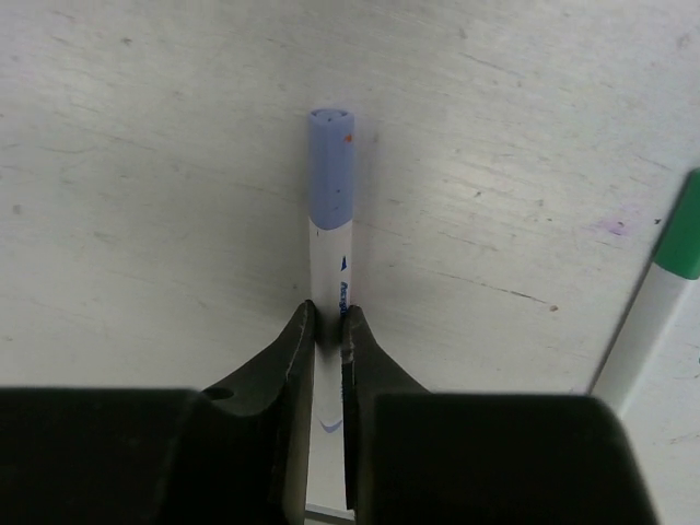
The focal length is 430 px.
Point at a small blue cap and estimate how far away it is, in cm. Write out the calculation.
Pixel: (331, 126)
Edge pixels: (331, 109), (331, 229)
Span in pixels = 229 - 109 = 120 px
Physical span ≈ 3.4 cm
Distance = focal length · physical span / span in pixels = 430 · 3.4 / 120 = 12.2 cm
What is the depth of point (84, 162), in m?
0.13
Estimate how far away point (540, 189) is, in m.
0.13
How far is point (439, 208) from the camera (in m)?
0.13
